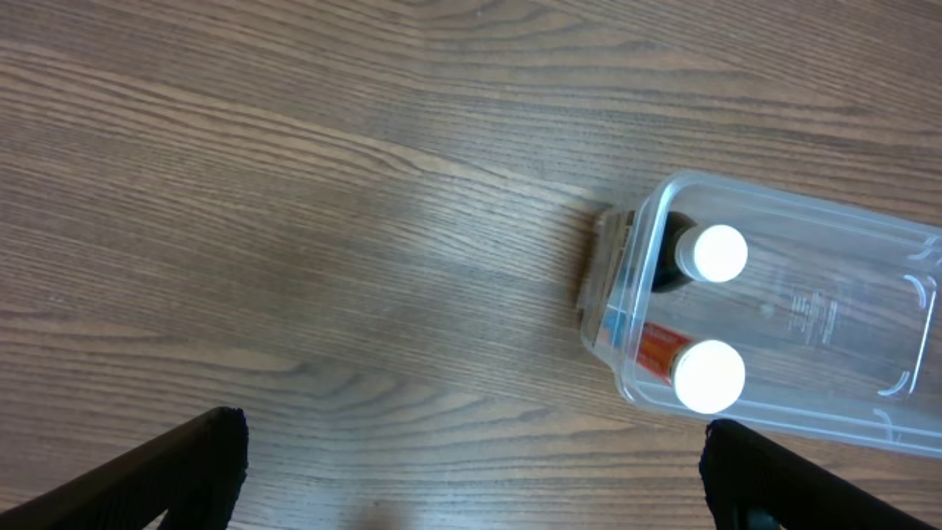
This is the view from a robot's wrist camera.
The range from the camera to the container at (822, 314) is 38.1 centimetres.
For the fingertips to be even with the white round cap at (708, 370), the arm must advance 10.5 centimetres.
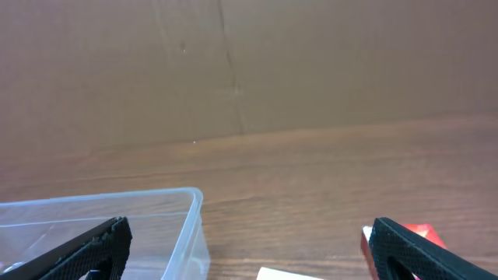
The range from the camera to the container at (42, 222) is 32.7 centimetres.
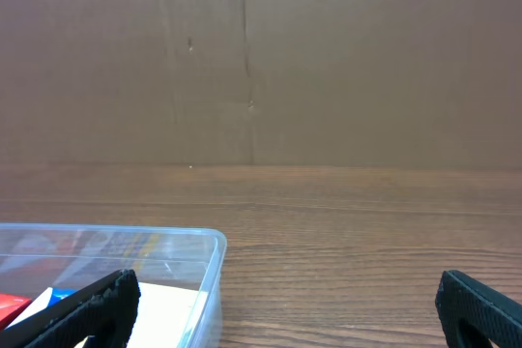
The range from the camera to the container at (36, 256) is 29.9 centimetres.
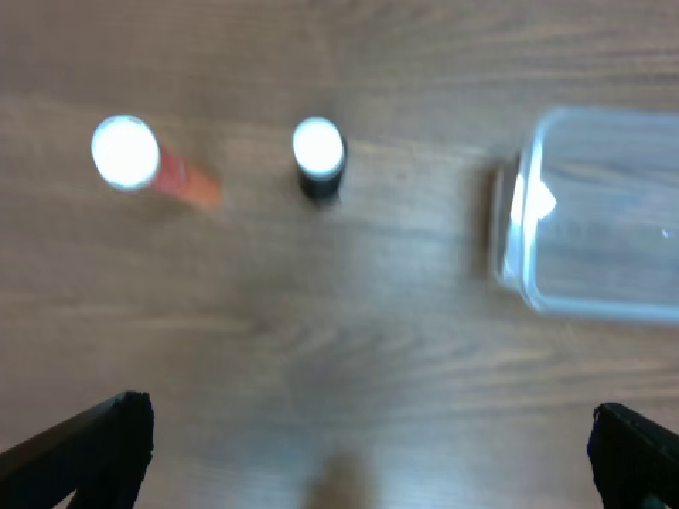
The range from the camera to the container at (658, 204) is 39.1 centimetres.
